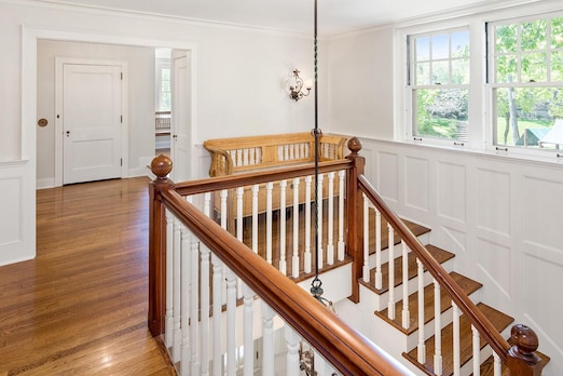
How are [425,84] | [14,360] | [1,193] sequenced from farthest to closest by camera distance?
[425,84] → [1,193] → [14,360]

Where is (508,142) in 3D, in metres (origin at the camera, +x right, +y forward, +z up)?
(2.21, 3.93, 0.45)

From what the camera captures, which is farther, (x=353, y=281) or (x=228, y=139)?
(x=228, y=139)

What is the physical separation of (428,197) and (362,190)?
174 centimetres

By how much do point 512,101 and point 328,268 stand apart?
2.48m

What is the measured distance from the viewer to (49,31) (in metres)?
3.43

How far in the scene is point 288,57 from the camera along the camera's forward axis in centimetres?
514

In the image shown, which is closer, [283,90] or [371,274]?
[371,274]

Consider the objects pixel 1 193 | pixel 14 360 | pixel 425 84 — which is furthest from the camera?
pixel 425 84

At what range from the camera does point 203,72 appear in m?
4.44

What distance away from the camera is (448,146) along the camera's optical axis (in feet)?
14.3

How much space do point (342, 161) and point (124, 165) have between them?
5.14 m

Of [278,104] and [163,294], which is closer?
[163,294]

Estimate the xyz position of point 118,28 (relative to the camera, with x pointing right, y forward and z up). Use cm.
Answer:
(-164, 381, 160)

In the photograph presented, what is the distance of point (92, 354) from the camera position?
7.08 ft

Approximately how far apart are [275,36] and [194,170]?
2017mm

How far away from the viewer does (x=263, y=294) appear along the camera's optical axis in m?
1.10

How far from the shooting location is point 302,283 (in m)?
3.06

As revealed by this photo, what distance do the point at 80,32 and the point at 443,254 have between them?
4.28m

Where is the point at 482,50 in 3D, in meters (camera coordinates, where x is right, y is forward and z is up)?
(2.00, 3.97, 1.37)

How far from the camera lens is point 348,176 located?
3107mm

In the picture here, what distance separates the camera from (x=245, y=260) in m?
1.21

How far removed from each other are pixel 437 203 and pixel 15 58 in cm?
438
